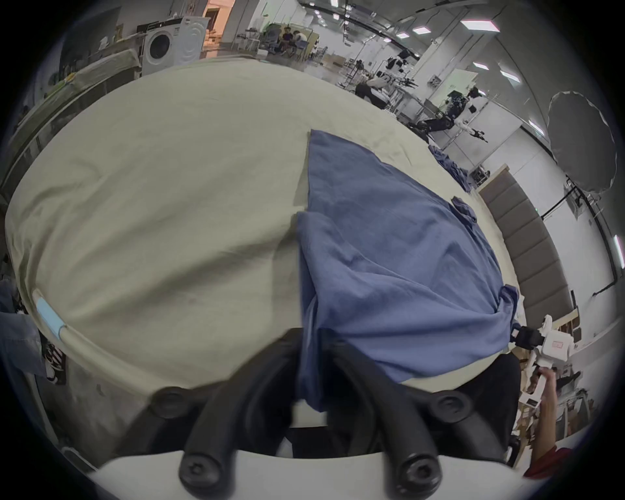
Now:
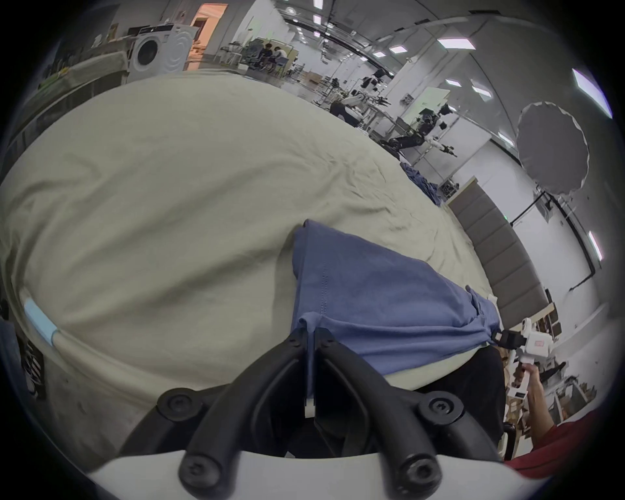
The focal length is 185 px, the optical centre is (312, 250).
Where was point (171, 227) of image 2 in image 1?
[161, 223]
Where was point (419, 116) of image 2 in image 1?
[448, 99]
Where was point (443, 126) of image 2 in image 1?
[473, 110]
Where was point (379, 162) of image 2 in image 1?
[405, 145]
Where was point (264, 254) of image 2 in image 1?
[256, 250]
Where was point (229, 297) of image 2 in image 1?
[214, 297]
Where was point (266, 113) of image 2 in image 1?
[279, 96]
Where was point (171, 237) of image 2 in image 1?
[160, 235]
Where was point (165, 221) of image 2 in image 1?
[157, 218]
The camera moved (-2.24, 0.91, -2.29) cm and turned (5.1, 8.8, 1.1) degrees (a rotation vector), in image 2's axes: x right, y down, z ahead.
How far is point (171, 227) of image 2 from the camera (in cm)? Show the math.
Same point in image 1: (161, 223)
Lens distortion: too large to triangulate
Estimated depth ≈ 11.6 cm
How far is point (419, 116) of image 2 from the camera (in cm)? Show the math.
Same point in image 1: (448, 99)
Lens distortion: too large to triangulate
Estimated depth ≈ 205.2 cm
